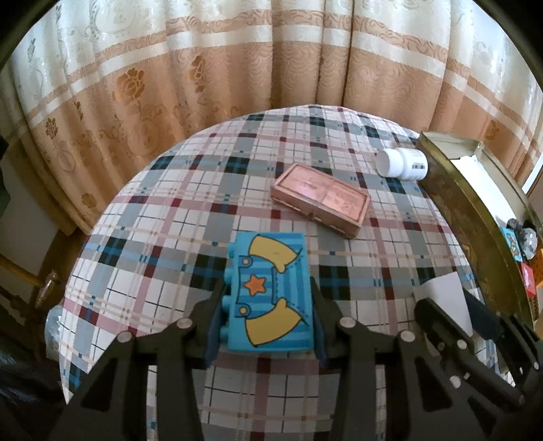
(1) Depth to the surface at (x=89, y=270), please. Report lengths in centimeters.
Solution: Around 11.7 cm.
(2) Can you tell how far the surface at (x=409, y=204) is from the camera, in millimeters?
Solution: 169 mm.
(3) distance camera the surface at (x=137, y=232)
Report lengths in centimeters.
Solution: I'd say 14.1 cm.
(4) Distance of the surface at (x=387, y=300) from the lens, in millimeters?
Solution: 117 mm.
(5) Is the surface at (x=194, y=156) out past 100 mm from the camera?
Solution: yes
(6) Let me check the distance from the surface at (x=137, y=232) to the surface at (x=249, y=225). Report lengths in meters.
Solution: I get 0.090 m.
